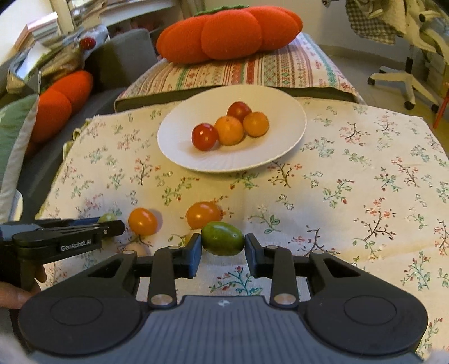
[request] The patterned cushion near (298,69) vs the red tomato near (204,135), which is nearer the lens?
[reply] The nearer one is the red tomato.
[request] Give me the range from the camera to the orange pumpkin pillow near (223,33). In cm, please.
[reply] 31.4 centimetres or so.
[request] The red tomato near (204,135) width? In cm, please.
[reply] Close to 3.6 centimetres.
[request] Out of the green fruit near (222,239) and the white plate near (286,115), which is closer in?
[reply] The green fruit is closest.
